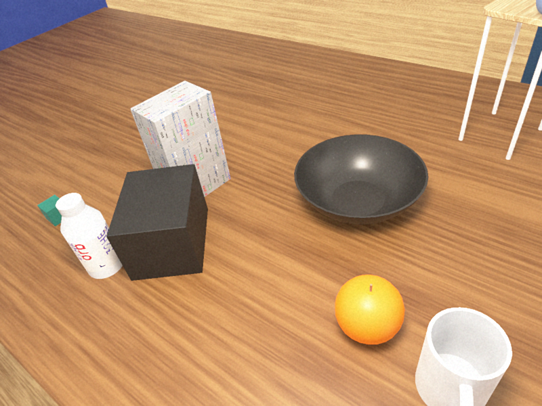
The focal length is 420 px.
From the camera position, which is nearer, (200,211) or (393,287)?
(393,287)

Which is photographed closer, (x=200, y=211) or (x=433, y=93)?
(x=200, y=211)

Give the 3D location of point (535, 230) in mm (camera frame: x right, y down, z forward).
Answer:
(348, 36, 549)

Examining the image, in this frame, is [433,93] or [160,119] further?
[433,93]

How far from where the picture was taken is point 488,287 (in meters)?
0.495

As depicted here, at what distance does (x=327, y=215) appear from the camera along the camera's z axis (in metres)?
0.555

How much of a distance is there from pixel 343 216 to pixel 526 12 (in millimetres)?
352

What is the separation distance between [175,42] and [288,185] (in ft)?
2.362

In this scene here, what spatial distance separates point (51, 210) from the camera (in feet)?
2.114

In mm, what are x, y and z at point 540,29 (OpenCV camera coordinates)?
(829, -535, 1287)

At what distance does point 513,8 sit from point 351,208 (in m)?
0.338

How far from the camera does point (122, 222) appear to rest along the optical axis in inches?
20.27

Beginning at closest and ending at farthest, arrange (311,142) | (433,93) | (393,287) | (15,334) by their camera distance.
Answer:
1. (393,287)
2. (15,334)
3. (311,142)
4. (433,93)

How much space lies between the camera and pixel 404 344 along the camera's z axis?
1.492 ft

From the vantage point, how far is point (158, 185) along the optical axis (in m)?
0.562

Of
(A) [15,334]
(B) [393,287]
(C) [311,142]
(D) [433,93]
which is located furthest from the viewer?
(D) [433,93]

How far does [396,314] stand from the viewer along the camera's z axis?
1.390ft

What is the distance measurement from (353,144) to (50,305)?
1.609 feet

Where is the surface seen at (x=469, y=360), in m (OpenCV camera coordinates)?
(0.202, 0.160, 0.425)

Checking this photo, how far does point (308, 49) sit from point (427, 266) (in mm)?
697

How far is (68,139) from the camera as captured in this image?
850 millimetres

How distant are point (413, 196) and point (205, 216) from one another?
29.9 cm

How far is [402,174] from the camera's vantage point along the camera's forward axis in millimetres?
624
